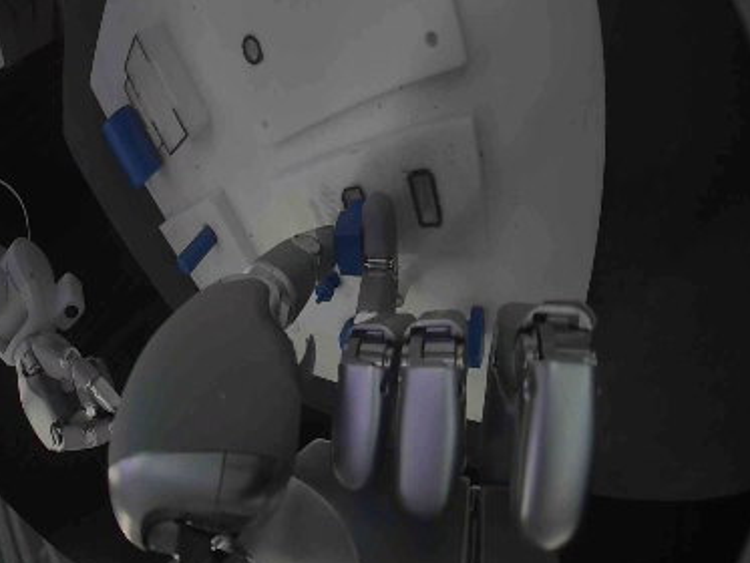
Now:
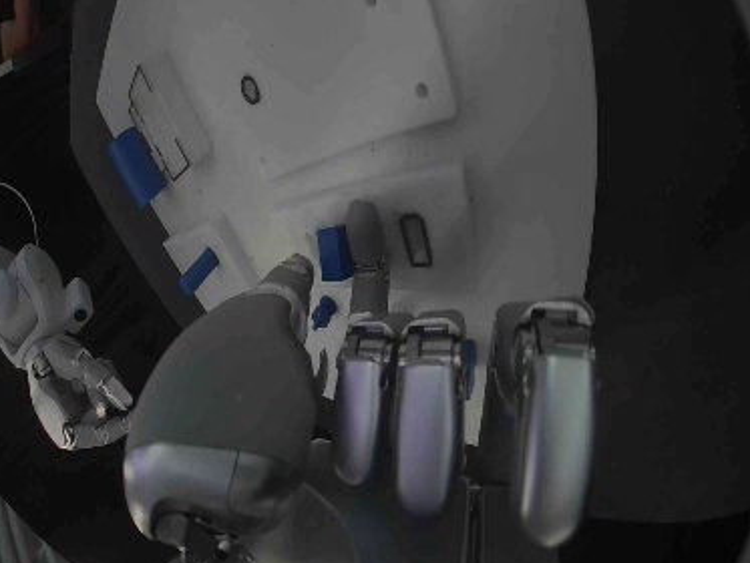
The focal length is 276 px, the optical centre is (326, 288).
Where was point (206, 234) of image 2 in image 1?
[203, 211]
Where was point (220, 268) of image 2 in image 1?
[218, 246]
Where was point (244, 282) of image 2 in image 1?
[243, 259]
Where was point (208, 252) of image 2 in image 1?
[205, 230]
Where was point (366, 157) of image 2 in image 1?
[373, 114]
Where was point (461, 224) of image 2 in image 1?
[472, 179]
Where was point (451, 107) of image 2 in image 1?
[461, 55]
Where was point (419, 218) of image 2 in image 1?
[428, 173]
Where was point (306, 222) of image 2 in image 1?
[310, 186]
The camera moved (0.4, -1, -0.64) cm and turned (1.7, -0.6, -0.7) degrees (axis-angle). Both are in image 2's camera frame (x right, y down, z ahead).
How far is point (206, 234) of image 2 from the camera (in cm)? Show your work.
Match in image 1: (203, 211)
Lens distortion: too large to triangulate
Depth by eye ≈ 22.5 cm
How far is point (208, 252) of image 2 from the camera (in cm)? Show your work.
Match in image 1: (205, 230)
Lens distortion: too large to triangulate
Depth by eye ≈ 23.1 cm
